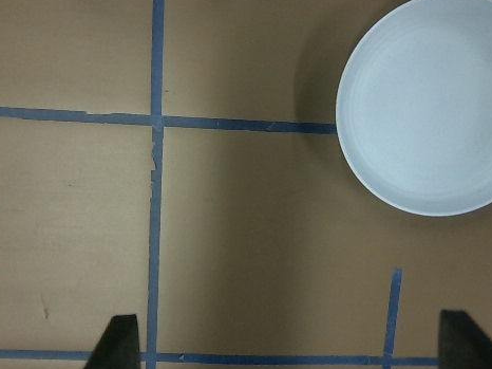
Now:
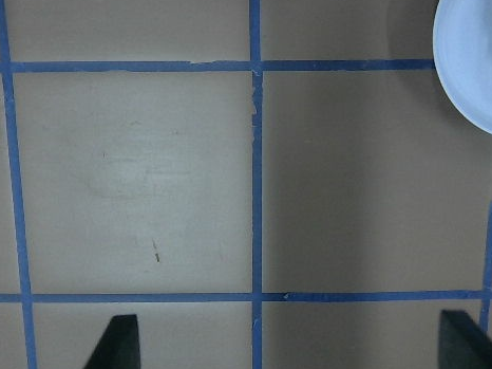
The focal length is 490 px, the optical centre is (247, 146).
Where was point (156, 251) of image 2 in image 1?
[45, 306]
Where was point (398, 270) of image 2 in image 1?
[298, 334]
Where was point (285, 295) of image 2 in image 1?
[181, 356]
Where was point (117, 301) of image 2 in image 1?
[2, 357]
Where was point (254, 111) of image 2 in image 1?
[154, 167]
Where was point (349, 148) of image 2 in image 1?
[252, 209]
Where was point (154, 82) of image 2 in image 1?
[47, 132]
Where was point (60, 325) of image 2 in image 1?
out of view
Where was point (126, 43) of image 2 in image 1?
[18, 90]
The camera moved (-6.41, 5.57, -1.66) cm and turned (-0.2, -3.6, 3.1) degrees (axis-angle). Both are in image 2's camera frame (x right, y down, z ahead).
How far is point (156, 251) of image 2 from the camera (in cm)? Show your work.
In image 1: (45, 306)
Lens distortion: small
Without the rotation = (45, 306) rotated by (0.2, 3.6, -3.1) degrees = (89, 310)
Disparity in x = 89 − 156 = -67 px
Pixels from centre = 89 − 247 = -158 px
Depth = (focal length × move right − pixels from centre × move ahead) / disparity = (490 × (-6.41) − (-158) × (-1.66)) / (-67) = (-3140.9 − 262.28) / (-67) = -3403.18 / (-67) = 50.8 cm
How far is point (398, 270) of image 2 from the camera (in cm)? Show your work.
In image 1: (298, 334)
Lens distortion: small
Without the rotation = (298, 334) rotated by (0.2, 3.6, -3.1) degrees = (339, 330)
Disparity in y = 330 − 270 = 60 px
Pixels from centre = 330 − 146 = 184 px
Depth = (focal length × move down − pixels from centre × move ahead) / disparity = (490 × 5.57 − 184 × (-1.66)) / 60 = (2729.3 − (-305.44)) / 60 = 3034.74 / 60 = 50.6 cm
